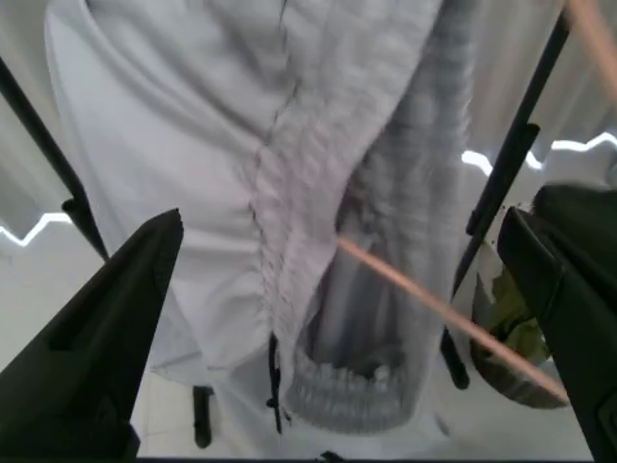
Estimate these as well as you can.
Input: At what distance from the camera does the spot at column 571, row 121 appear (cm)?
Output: Roughly 156.2 cm.
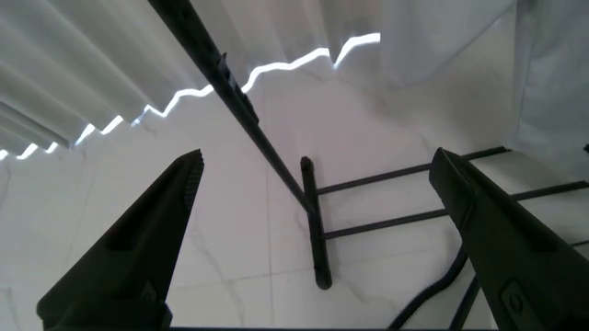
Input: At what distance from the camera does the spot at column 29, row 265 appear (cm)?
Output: Roughly 112.6 cm.
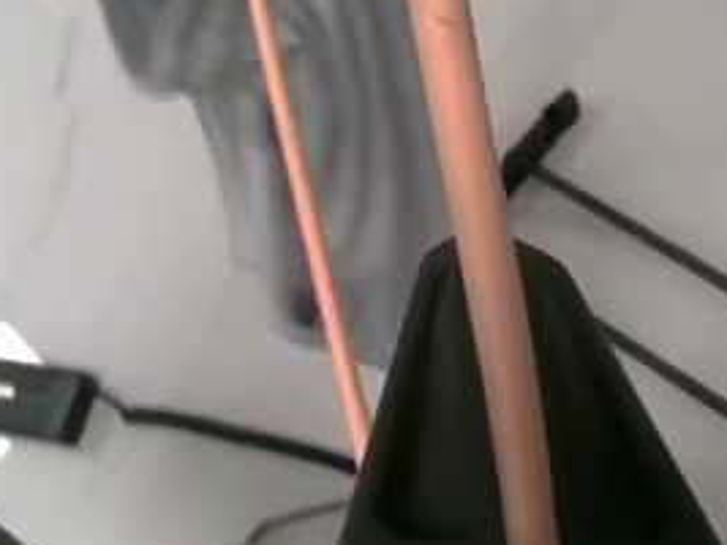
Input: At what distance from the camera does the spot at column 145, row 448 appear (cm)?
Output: Roughly 115.0 cm.
